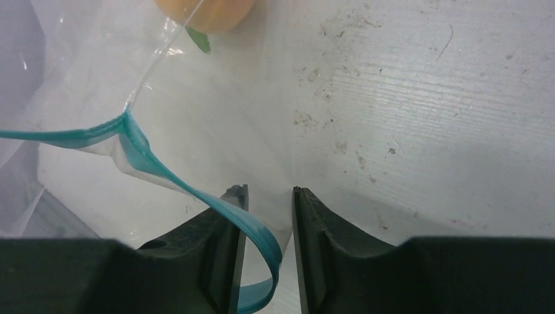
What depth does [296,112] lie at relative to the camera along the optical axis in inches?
8.45

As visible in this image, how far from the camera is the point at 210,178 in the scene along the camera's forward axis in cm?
26.6

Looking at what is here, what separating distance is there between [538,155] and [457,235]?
5.8cm

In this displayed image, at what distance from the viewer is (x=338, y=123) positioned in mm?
198

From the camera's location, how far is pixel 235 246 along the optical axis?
118mm

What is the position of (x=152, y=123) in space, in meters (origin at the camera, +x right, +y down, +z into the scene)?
(-0.133, -0.035, 0.306)

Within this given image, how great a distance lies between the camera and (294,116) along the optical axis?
215 mm

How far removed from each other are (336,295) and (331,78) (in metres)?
0.164

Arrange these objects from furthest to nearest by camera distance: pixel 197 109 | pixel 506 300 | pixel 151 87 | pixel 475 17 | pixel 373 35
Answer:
pixel 151 87, pixel 197 109, pixel 373 35, pixel 475 17, pixel 506 300

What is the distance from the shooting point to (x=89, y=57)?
1.216 feet

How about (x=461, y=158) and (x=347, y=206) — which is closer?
(x=461, y=158)

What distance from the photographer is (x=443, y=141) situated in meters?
0.165

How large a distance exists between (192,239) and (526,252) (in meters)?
0.069

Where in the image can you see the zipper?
(163, 174)

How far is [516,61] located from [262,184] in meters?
0.178

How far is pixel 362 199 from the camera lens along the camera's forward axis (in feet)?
0.627

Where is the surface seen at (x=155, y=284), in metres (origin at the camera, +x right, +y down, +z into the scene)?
(-0.020, 0.022, 0.047)

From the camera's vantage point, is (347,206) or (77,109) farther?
(77,109)
